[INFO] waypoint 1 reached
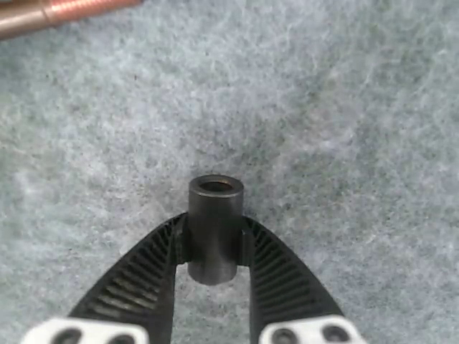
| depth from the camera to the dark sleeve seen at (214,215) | 0.107 meters |
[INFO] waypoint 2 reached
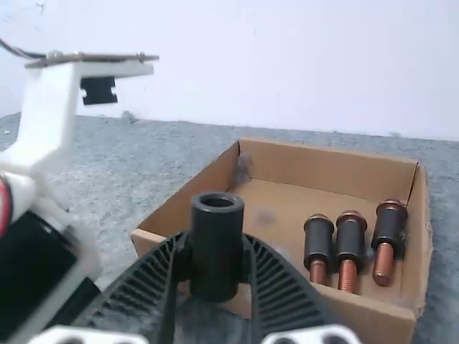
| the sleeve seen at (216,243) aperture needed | 0.018 meters |
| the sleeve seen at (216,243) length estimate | 0.039 meters |
